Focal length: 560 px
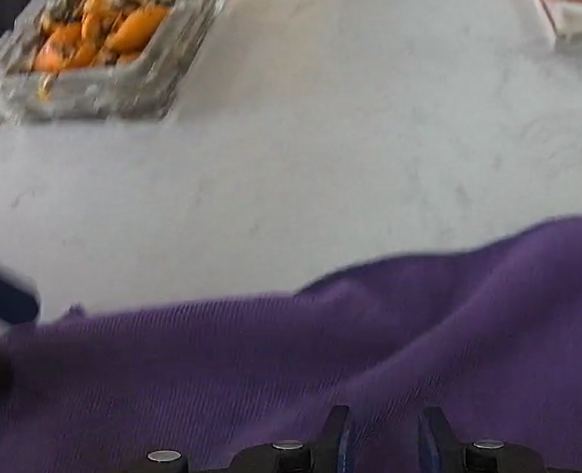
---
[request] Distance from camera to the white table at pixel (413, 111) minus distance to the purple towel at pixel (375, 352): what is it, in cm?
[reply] 8.1 cm
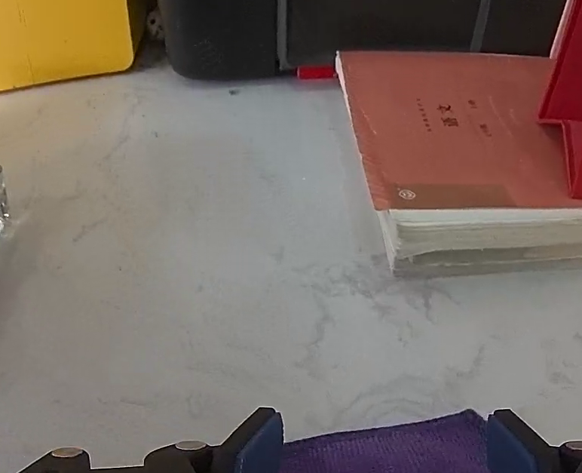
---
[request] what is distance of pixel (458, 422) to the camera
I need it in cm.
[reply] 19.4 cm
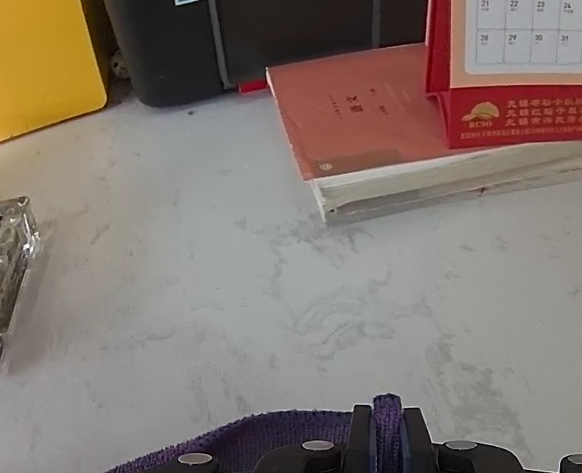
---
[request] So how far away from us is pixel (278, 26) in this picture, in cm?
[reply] 45.1 cm
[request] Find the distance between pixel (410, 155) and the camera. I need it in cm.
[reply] 36.1 cm
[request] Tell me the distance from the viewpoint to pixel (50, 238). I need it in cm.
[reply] 39.7 cm
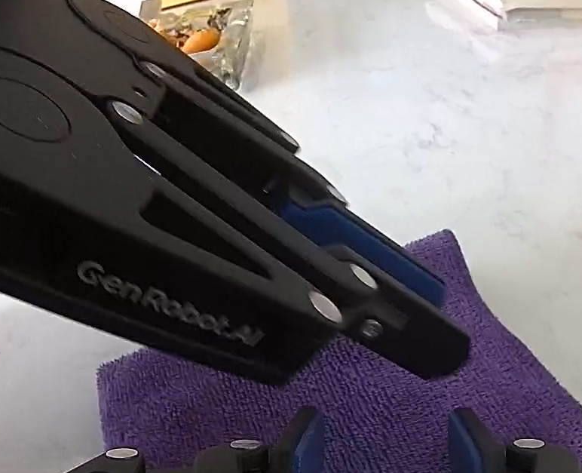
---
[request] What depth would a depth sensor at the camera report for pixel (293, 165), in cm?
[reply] 16.0 cm
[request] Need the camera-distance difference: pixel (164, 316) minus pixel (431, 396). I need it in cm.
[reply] -8.3 cm
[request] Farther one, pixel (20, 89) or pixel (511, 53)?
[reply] Pixel (511, 53)
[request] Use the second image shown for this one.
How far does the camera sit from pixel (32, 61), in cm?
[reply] 41.0 cm
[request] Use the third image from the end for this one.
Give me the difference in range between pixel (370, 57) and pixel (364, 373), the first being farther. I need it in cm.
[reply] 13.1 cm
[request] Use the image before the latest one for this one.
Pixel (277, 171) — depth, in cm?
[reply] 41.5 cm
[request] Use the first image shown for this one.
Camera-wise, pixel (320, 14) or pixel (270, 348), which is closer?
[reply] Pixel (270, 348)
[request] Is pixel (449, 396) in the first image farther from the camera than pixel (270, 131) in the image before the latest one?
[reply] No
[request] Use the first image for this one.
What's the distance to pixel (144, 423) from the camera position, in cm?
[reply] 20.0 cm
